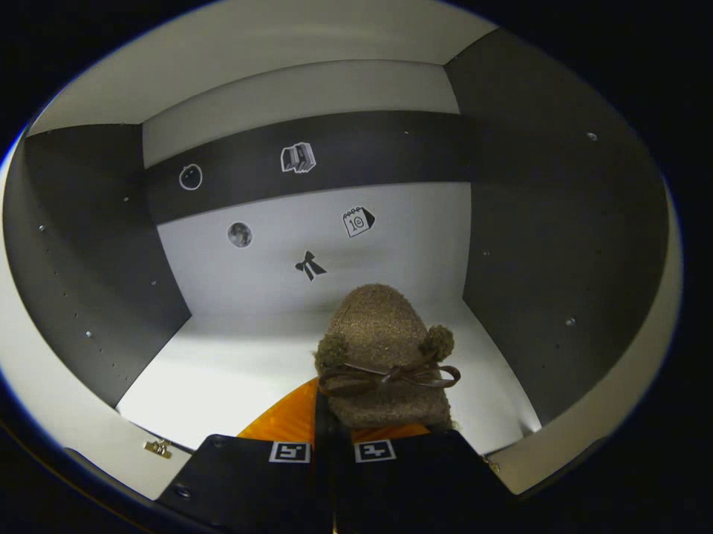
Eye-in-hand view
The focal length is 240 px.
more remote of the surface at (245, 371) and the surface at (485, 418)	the surface at (245, 371)
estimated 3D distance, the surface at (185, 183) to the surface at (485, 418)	51 cm
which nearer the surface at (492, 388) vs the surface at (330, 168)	the surface at (492, 388)
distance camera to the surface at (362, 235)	33 cm
